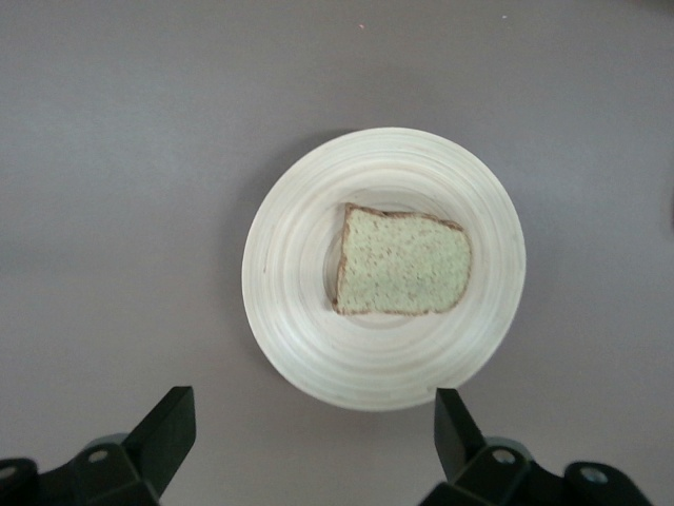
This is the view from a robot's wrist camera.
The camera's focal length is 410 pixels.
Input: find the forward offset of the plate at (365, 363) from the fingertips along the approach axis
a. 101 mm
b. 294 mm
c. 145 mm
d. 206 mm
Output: b. 294 mm
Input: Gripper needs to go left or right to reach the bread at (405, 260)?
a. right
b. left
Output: a. right
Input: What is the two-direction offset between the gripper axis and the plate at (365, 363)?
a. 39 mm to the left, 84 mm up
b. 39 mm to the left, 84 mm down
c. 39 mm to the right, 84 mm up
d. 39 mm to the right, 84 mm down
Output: d. 39 mm to the right, 84 mm down
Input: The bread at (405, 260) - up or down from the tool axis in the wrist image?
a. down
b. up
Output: b. up
